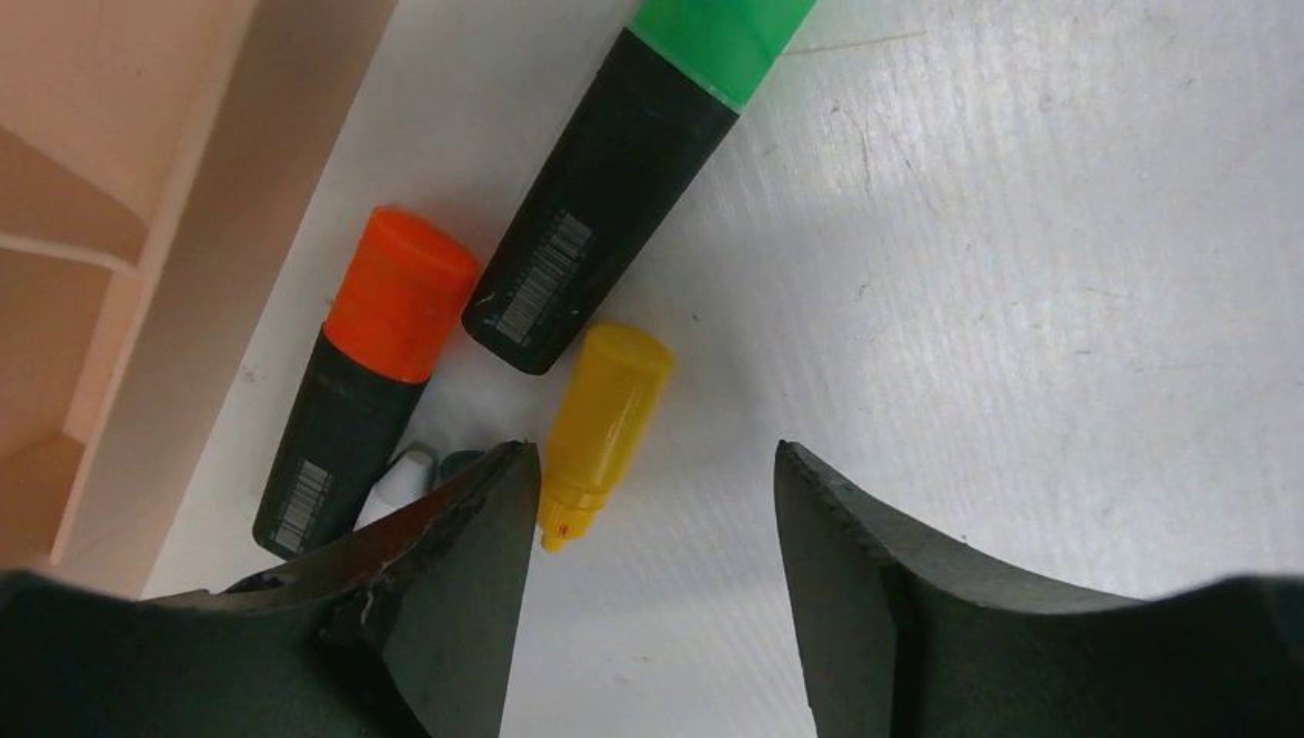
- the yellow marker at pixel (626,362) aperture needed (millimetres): 19
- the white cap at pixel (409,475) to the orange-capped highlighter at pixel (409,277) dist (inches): 2.1
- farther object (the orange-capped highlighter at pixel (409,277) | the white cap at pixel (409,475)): white cap
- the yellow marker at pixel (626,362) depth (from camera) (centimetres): 14.3
